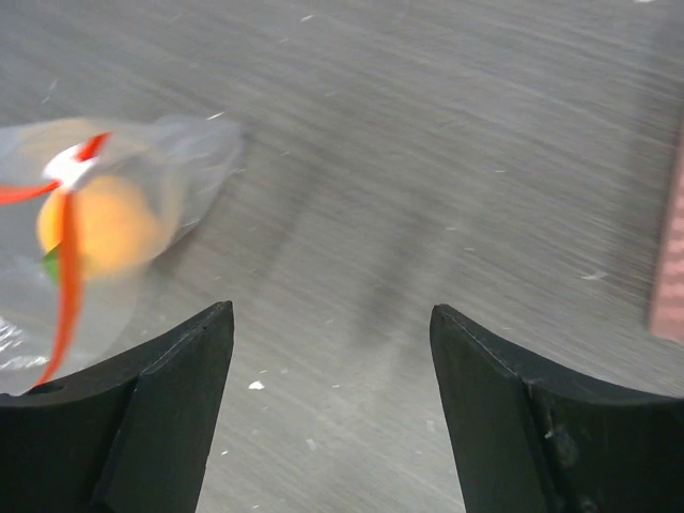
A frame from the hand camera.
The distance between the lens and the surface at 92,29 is 419 millimetres.
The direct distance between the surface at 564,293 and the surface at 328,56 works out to 271 millimetres.
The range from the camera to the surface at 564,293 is 303 millimetres.
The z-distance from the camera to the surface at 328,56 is 360 millimetres.
